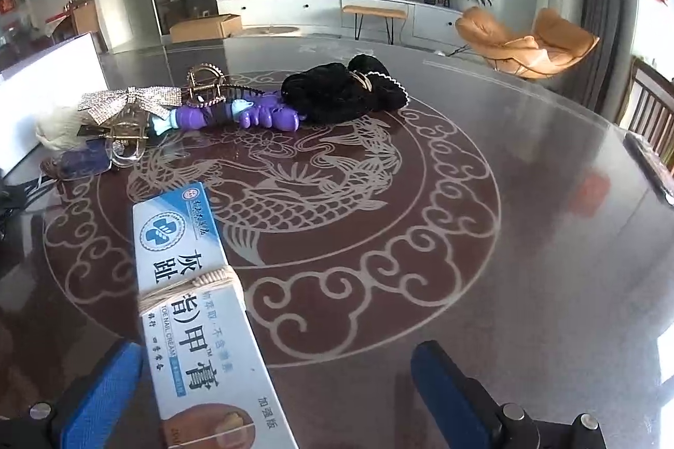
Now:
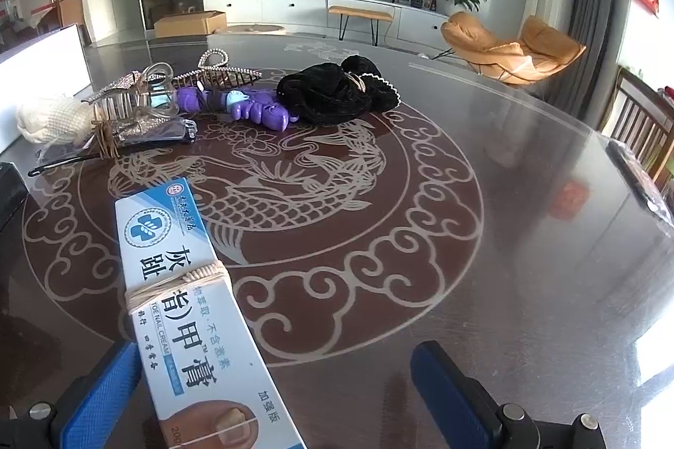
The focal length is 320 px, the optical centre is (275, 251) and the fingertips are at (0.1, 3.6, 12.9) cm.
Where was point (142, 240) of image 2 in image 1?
[157, 244]
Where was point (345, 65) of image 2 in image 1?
[352, 64]
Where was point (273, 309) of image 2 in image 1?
[289, 310]
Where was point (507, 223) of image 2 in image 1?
[525, 219]
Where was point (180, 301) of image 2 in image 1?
[189, 305]
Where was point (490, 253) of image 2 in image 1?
[507, 250]
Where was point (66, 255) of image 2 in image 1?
[86, 259]
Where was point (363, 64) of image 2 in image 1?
[370, 63]
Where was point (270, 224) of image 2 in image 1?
[287, 225]
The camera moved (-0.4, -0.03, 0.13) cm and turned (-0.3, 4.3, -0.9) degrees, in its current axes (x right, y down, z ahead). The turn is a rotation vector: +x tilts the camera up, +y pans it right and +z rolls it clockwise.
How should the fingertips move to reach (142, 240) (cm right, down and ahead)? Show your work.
In image 1: (157, 244)
Lens distortion: too large to triangulate
Estimated depth ≈ 13.5 cm
Right of the camera ≈ -5.9 cm
Down from the camera ≈ -0.5 cm
Offset = (right, down, depth) - fingertips = (-5.9, -0.5, 13.5) - (0.1, 3.6, 12.9) = (-6.0, -4.1, 0.6) cm
Between the fingers? no
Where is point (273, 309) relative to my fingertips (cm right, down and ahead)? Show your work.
In image 1: (289, 310)
Lens distortion: too large to triangulate
Estimated depth ≈ 14.0 cm
Right of the camera = (x - centre x) · depth / focal length = (273 - 275) · 14.0 / 320 = -0.1 cm
Down from the camera = (y - centre y) · depth / focal length = (309 - 251) · 14.0 / 320 = 2.5 cm
Offset = (right, down, depth) - fingertips = (-0.1, 2.5, 14.0) - (0.1, 3.6, 12.9) = (-0.2, -1.1, 1.1) cm
Between the fingers? maybe
